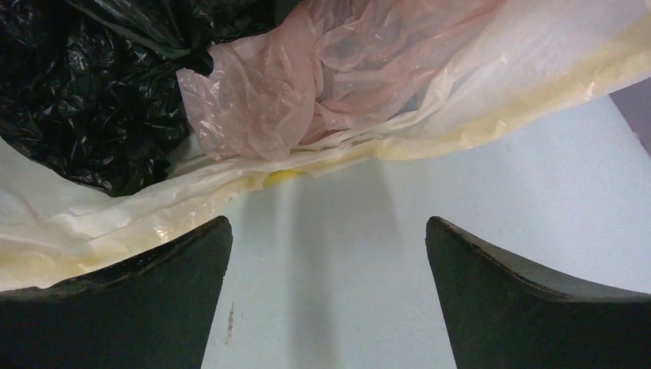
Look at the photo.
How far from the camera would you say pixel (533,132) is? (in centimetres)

It's 26.8 centimetres away.

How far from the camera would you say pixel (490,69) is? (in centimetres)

It's 19.3 centimetres away.

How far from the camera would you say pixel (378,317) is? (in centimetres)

It's 20.5 centimetres away.

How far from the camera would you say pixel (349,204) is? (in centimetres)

It's 24.2 centimetres away.

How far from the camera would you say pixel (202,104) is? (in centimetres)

It's 23.3 centimetres away.

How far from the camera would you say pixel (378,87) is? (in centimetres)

It's 21.4 centimetres away.

